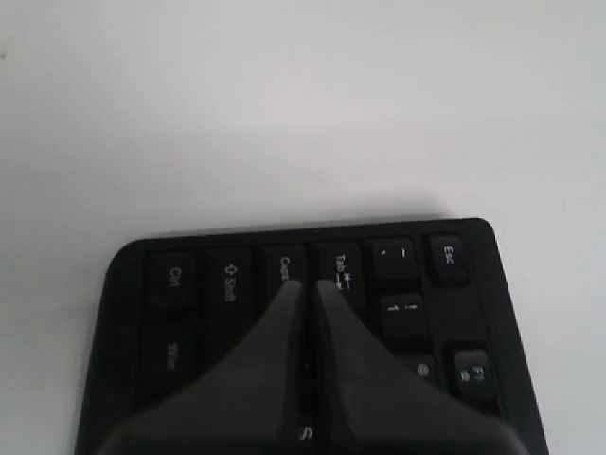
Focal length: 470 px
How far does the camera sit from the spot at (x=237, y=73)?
Roughly 0.215 meters from the viewpoint.

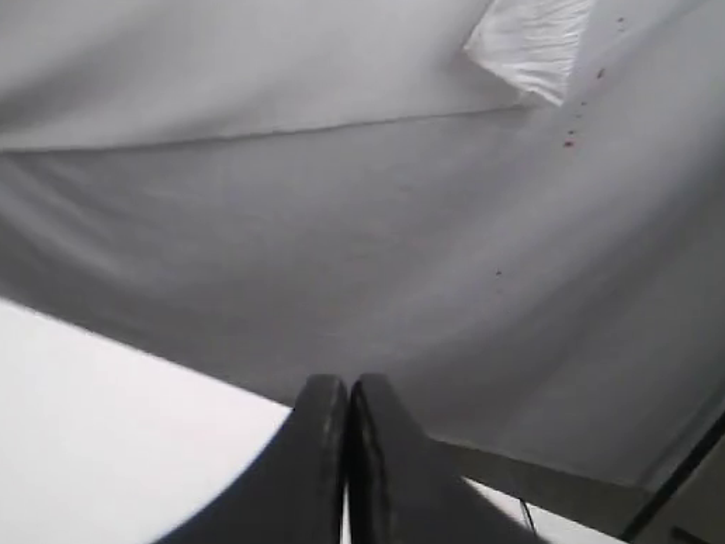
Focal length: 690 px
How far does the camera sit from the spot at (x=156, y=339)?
Roughly 1.422 meters from the viewpoint.

